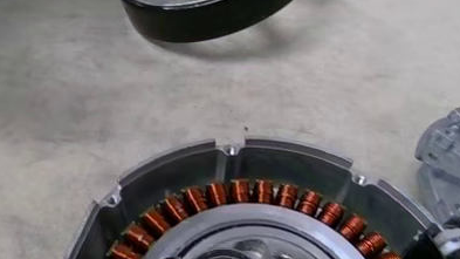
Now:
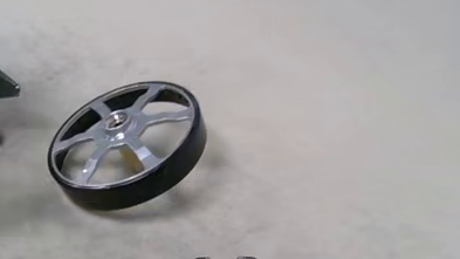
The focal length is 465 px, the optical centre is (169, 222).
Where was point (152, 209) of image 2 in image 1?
[245, 48]
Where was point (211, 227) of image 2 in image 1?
[319, 72]
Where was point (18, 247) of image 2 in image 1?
[79, 85]
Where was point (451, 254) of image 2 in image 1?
out of view
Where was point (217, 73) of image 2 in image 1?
out of view
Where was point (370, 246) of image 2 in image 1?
out of view
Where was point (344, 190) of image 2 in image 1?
out of view
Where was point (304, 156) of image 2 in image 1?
out of view
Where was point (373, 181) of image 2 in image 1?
out of view
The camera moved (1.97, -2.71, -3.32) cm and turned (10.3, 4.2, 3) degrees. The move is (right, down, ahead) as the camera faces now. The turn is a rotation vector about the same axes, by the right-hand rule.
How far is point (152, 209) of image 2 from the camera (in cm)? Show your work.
In image 1: (245, 48)
Lens distortion: small
Without the rotation = (245, 48) rotated by (-10.3, -4.2, -3) degrees = (201, 137)
Disparity in y = 137 - 209 = -72 px
Pixels from centre = 137 - 222 = -85 px
Depth = (focal length × move down - pixels from centre × move ahead) / disparity = (465 × (-2.71) - (-85) × (-3.32)) / (-72) = (-1260.15 - 282.2) / (-72) = -1542.35 / (-72) = 21.4 cm
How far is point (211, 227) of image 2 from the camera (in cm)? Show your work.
In image 1: (319, 72)
Lens distortion: small
Without the rotation = (319, 72) rotated by (-10.3, -4.2, -3) degrees = (271, 156)
Disparity in y = 156 - 227 = -71 px
Pixels from centre = 156 - 222 = -66 px
Depth = (focal length × move down - pixels from centre × move ahead) / disparity = (465 × (-2.71) - (-66) × (-3.32)) / (-71) = (-1260.15 - 219.12) / (-71) = -1479.27 / (-71) = 20.8 cm
